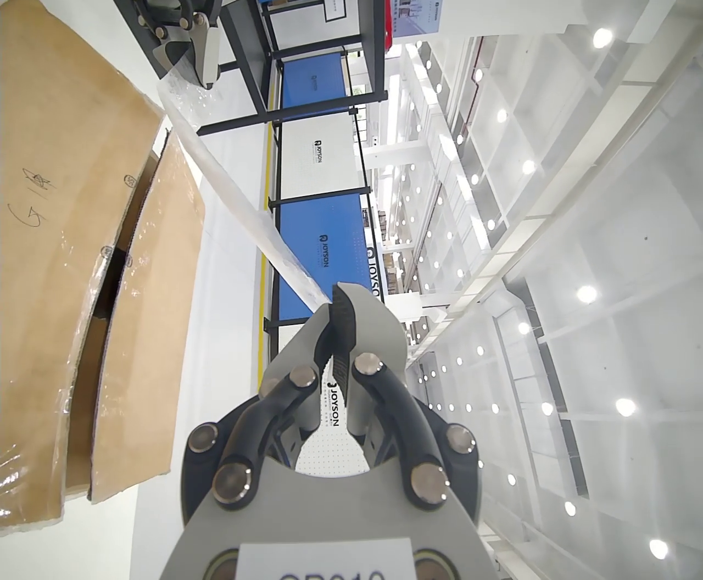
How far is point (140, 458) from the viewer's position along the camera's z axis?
210 millimetres

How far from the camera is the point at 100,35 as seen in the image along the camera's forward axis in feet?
1.219

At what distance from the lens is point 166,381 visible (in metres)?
0.253

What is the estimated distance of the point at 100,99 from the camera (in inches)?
7.48

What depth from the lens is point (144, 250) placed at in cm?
22.2

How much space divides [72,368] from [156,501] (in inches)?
55.69

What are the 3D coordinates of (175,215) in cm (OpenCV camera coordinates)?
(-16.9, -8.3, 27.4)

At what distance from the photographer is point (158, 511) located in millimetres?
1124

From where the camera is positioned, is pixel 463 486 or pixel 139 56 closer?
pixel 463 486

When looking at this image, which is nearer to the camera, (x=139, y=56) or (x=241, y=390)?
(x=139, y=56)

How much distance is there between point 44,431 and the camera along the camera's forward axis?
0.459ft

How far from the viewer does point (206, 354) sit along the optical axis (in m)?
1.592

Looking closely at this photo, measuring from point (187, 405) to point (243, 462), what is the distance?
1622 millimetres

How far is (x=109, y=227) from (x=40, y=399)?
0.118 meters

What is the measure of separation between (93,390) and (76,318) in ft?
0.188

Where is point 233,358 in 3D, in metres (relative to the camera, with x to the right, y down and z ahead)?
(-0.724, 0.458, 1.877)

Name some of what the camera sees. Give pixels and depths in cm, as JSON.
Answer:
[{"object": "box", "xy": [65, 247], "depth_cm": 16.2}]

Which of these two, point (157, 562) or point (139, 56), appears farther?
point (157, 562)
